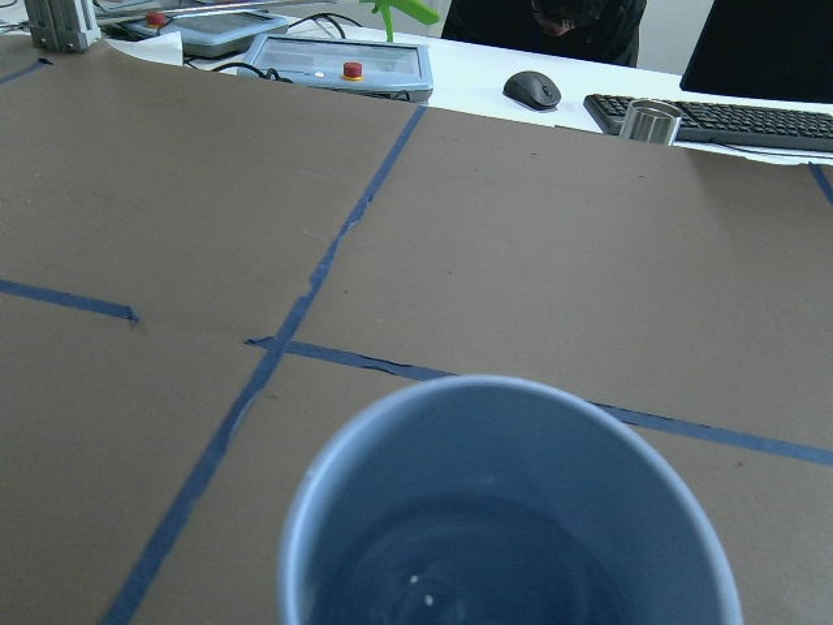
Actual length of the mouse, please.
a. 0.03 metres
b. 0.05 metres
c. 0.02 metres
d. 0.09 metres
d
What's the 3D distance the keyboard at x=729, y=120 to the mouse at x=531, y=90?
a. 0.31 metres
b. 0.52 metres
a
